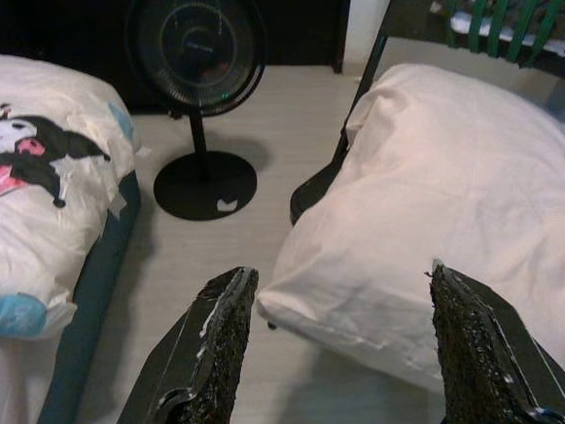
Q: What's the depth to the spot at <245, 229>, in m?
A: About 1.054 m.
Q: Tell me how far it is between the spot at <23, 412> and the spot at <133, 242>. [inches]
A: About 20.7 in.
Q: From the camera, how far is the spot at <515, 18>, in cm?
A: About 56.2 cm.
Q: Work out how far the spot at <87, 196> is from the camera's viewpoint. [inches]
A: About 25.0 in.
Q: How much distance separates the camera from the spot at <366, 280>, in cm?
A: About 39.7 cm.
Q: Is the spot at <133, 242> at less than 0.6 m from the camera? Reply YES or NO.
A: NO.
